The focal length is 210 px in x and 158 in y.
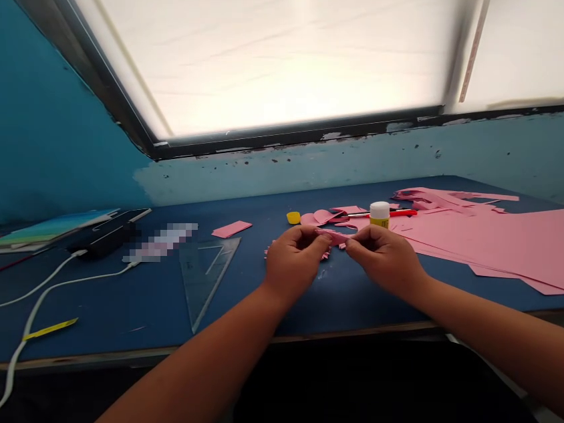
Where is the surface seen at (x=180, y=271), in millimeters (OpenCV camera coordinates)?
(-173, 139, 389)

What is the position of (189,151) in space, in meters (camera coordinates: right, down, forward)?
(-0.309, -0.269, 0.774)

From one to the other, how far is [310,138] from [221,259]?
569mm

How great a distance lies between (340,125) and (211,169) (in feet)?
1.60

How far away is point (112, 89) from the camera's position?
674 mm

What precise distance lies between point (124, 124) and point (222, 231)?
58.2 cm

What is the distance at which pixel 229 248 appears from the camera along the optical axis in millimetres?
440

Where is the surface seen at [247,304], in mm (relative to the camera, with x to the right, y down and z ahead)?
(-33, 123, 211)

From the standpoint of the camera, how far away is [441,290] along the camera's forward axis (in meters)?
0.18

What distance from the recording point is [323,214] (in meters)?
0.49

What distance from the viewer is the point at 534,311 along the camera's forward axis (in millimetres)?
194

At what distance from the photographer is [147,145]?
0.77 metres

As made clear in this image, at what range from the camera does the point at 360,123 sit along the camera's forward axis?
2.111 ft

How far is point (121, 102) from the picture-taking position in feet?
2.27

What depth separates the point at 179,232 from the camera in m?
0.55

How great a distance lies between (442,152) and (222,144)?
765mm

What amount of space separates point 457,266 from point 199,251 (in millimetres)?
461

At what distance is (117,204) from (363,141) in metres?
0.95
